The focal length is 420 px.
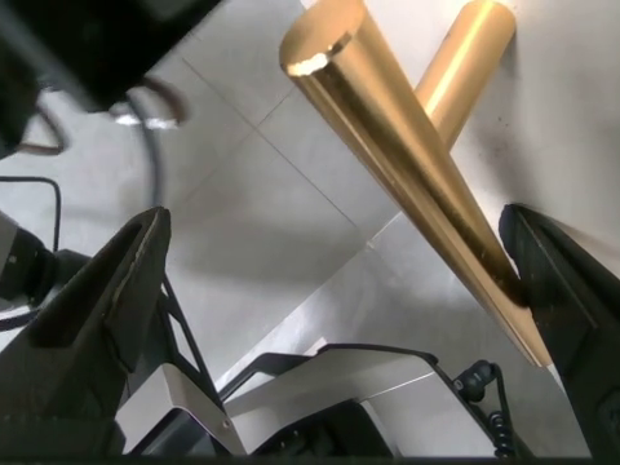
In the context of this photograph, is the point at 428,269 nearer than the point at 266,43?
No

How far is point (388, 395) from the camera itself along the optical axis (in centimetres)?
51.3

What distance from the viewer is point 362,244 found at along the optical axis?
0.932 metres

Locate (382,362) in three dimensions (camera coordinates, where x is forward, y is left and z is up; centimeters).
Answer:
(54.1, -9.3, -16.6)

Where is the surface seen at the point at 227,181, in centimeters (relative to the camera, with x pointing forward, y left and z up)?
(69.2, 13.5, 8.4)

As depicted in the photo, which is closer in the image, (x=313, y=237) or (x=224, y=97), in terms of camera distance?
(x=224, y=97)

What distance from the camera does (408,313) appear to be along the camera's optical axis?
85.7 centimetres

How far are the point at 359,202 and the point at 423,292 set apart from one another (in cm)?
22.2

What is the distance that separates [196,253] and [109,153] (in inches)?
9.66

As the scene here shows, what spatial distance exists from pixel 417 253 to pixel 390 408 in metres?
0.440

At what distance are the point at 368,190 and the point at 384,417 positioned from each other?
1.465 ft

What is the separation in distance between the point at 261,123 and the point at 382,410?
437 mm

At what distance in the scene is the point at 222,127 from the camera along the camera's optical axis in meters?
0.628

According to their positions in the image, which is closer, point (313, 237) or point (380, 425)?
point (380, 425)

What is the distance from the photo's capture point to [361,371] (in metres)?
0.544

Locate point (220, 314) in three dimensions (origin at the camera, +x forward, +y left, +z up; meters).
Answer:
(0.913, 0.194, -0.177)

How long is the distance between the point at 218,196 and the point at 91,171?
0.195 m

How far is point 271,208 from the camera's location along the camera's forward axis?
2.511 feet

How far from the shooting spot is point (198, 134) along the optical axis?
62.1cm

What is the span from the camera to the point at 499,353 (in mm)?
713

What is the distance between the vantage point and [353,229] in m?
0.885
